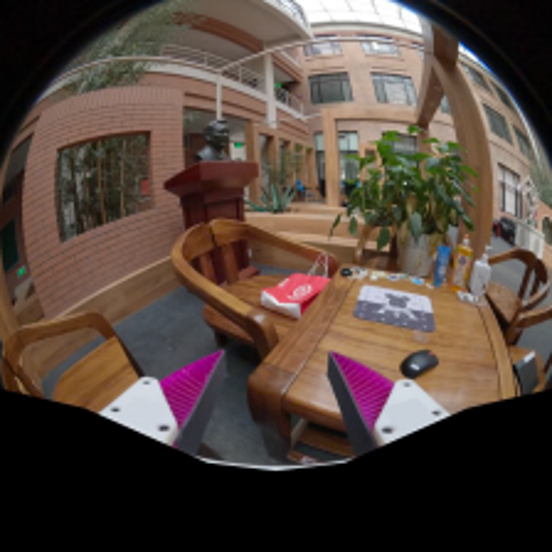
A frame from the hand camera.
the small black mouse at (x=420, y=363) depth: 0.34 m
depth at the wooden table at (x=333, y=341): 0.48 m
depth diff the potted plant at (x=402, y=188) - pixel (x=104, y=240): -0.40 m
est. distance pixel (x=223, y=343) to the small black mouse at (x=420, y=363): 1.15 m
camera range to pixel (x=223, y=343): 1.28 m
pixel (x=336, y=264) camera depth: 1.04 m
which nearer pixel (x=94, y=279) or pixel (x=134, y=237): Pixel (x=94, y=279)
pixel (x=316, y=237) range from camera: 2.10 m
